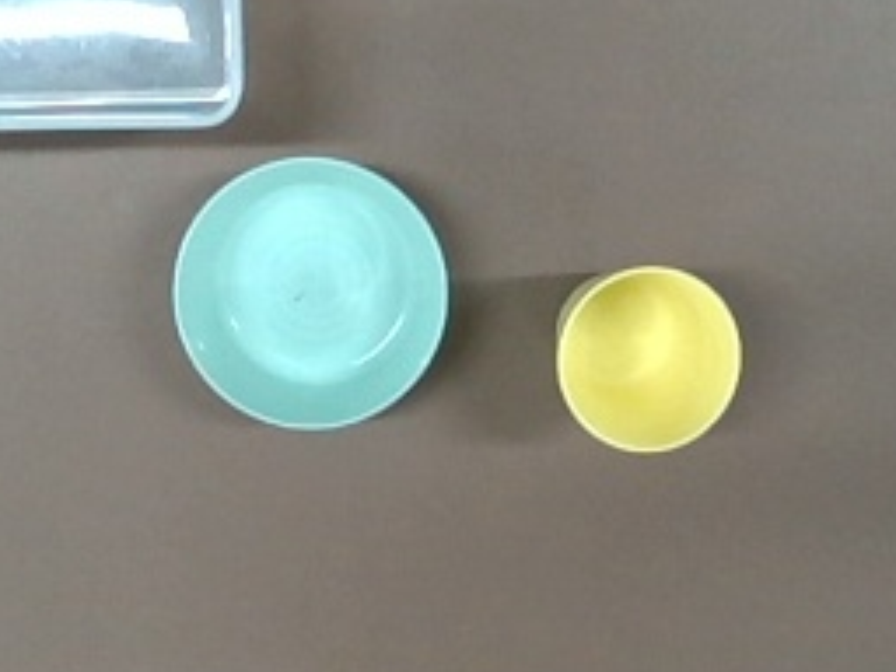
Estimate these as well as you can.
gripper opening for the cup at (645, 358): 3.3 inches
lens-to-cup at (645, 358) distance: 24.5 inches
